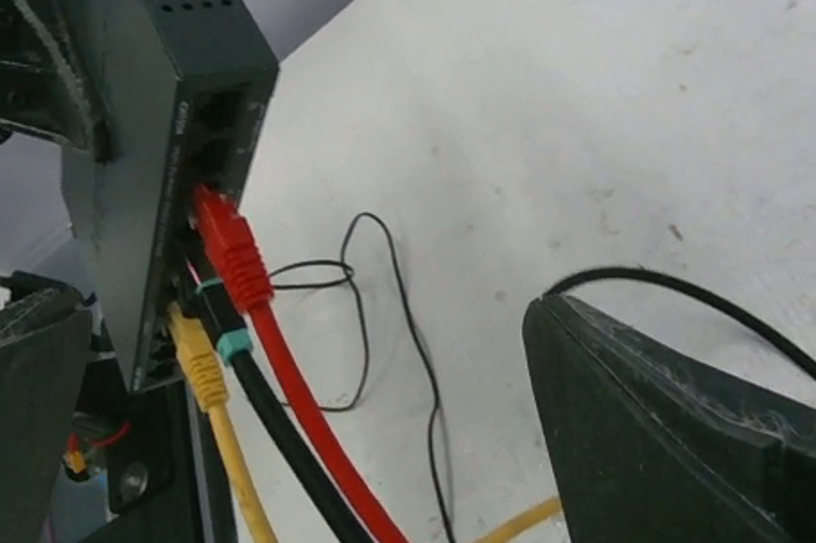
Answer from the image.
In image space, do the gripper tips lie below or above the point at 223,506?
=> above
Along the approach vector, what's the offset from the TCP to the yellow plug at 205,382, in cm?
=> 2.9 centimetres
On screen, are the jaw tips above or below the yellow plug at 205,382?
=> above
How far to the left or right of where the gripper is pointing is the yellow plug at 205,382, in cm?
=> 3.1 centimetres left
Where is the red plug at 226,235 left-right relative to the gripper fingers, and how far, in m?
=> 0.020 metres left
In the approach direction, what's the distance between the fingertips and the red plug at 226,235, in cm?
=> 3.9 centimetres
